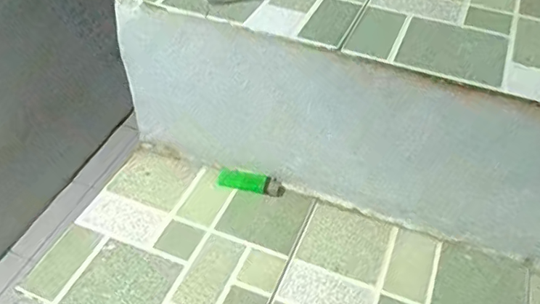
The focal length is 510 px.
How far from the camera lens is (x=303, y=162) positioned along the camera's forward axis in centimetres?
62.8

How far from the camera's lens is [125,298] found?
537 millimetres

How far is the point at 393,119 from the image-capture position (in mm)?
529

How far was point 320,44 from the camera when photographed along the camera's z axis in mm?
493

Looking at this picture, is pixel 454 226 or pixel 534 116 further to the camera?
pixel 454 226

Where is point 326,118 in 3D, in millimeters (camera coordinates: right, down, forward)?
(62, -36, 565)

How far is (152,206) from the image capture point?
0.630 metres

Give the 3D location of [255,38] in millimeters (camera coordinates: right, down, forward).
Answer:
(-14, -114, 521)

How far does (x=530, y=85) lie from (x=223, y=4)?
31.1 centimetres

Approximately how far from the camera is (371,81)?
50.0 centimetres

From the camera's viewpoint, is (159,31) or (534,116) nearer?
(534,116)

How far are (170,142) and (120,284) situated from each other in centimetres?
20.7

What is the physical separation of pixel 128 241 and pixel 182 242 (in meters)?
0.062

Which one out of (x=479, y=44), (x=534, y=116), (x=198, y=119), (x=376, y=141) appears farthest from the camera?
(x=198, y=119)

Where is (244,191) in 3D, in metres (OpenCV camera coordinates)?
(-0.032, 0.050, 0.645)

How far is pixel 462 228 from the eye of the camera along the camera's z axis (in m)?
0.603

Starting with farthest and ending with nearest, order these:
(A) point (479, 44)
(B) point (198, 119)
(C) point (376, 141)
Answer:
1. (B) point (198, 119)
2. (C) point (376, 141)
3. (A) point (479, 44)

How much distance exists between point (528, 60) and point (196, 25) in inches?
12.90

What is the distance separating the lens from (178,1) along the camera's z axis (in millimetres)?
551

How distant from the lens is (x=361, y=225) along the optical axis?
0.616 m

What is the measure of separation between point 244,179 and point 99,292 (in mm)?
216

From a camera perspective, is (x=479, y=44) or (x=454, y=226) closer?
(x=479, y=44)

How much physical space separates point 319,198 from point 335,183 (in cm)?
3.0
